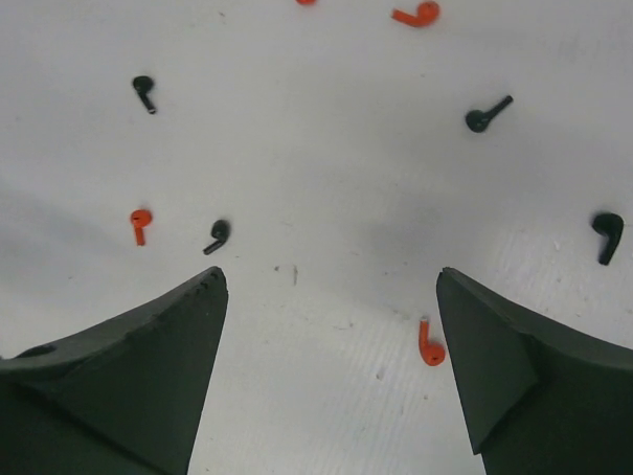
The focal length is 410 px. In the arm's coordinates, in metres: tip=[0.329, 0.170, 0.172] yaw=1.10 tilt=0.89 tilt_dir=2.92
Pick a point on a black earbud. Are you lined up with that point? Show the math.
Black earbud: pixel (477, 119)
Spot straight below the gripper: (394, 246)
Offset right in the image ≈ 0.056 m
Offset up in the image ≈ 0.087 m
Image right, in the arm's axes = (cos(yaw), sin(yaw)) = (cos(1.10), sin(1.10)) = (0.454, 0.891)
Image up, in the arm's axes = (-sin(yaw), cos(yaw)) = (-0.891, 0.454)
Move = offset right * image right + offset up * image up = 0.056 * (0.454, 0.891) + 0.087 * (-0.891, 0.454) = (-0.052, 0.089) m
Goal = tip + move = (0.329, 0.170) + (-0.052, 0.089) = (0.277, 0.259) m
Length of the move = sqrt((-0.052)^2 + 0.089^2) = 0.103 m
Lined up (within 0.02 m)? 0.103 >= 0.02, so no
